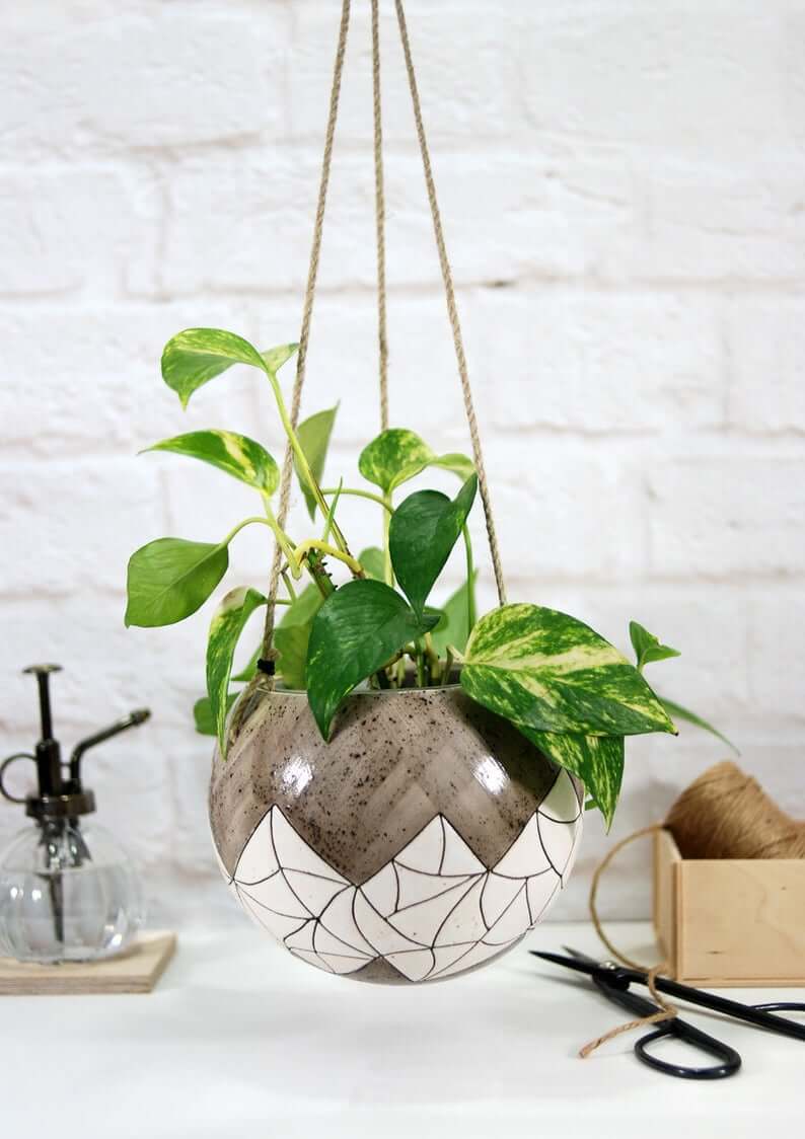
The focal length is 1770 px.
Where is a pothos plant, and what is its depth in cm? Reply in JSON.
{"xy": [385, 593], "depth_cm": 78.7}
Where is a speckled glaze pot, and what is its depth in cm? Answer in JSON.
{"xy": [391, 830], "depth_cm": 77.3}
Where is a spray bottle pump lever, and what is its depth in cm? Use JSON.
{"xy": [101, 738], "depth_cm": 106.7}
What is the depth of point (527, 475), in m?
1.114
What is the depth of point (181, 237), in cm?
111.1
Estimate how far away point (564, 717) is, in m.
0.765
